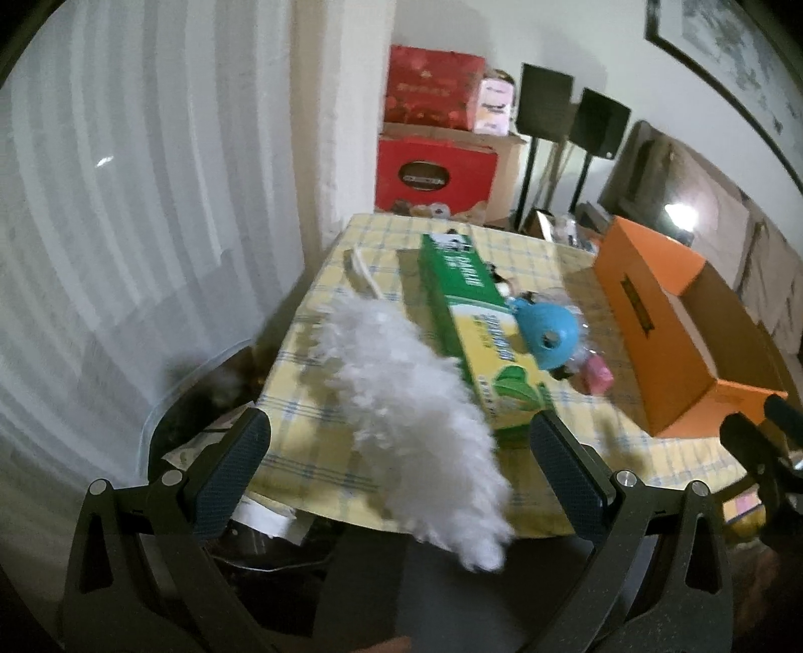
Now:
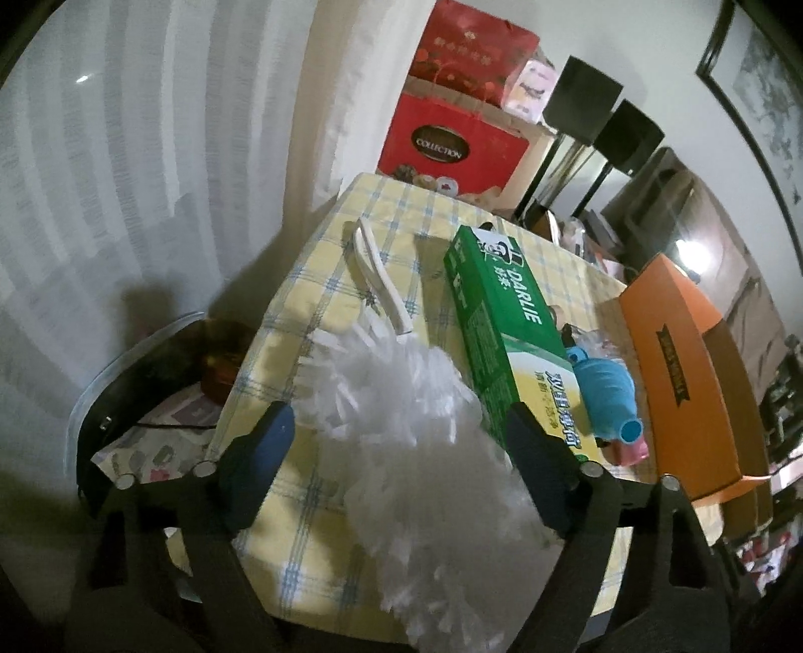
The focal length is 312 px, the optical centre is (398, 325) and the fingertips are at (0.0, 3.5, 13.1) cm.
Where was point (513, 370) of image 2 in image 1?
[453, 315]
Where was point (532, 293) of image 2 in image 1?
[478, 268]
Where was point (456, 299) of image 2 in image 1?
[426, 286]
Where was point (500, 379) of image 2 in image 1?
[448, 326]
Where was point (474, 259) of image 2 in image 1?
[429, 254]
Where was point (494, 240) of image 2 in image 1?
[448, 239]
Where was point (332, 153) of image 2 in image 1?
[328, 203]
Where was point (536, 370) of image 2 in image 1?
[473, 314]
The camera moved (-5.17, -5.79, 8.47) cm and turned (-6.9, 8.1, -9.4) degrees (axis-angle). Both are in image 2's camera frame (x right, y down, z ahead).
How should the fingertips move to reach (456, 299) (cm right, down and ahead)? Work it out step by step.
In image 1: (426, 286)
Lens distortion: small
Corrected for the turn = (426, 286) rotated by (6.9, -8.1, 9.4) degrees = (391, 249)
Parallax in x = 391 − 456 = -65 px
Pixels from centre = 391 − 398 = -7 px
Depth = (focal length × move right − pixels from centre × move ahead) ÷ parallax = (312 × (-5.17) − (-7) × 8.47) ÷ (-65) = (-1613.04 − (-59.29)) ÷ (-65) = -1553.75 ÷ (-65) = 23.9 cm
Right of the camera = (x − centre x) × depth ÷ focal length = (456 − 398) × 23.9 ÷ 312 = 4.4 cm
Down from the camera = (y − centre y) × depth ÷ focal length = (299 − 325) × 23.9 ÷ 312 = -2.0 cm
From the fingertips = (right, down, depth) − fingertips = (4.4, -2.0, 23.9) − (0.0, 3.5, 13.1) = (4.4, -5.5, 10.8) cm
Would closing now pinch that exact spot? no
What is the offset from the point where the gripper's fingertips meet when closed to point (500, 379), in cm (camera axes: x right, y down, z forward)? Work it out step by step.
In image 1: (448, 326)
Lens distortion: small
Corrected for the turn = (448, 326) rotated by (6.9, -8.1, 9.4) degrees = (406, 293)
Parallax in x = 406 − 500 = -94 px
Pixels from centre = 406 − 398 = 8 px
Depth = (focal length × move right − pixels from centre × move ahead) ÷ parallax = (312 × (-5.17) − 8 × 8.47) ÷ (-94) = (-1613.04 − 67.76) ÷ (-94) = -1680.8 ÷ (-94) = 17.9 cm
Right of the camera ≈ 6.1 cm
Down from the camera ≈ 3.3 cm
From the fingertips = (right, down, depth) − fingertips = (6.1, 3.3, 17.9) − (0.0, 3.5, 13.1) = (6.1, -0.2, 4.8) cm
Would closing now pinch that exact spot? no
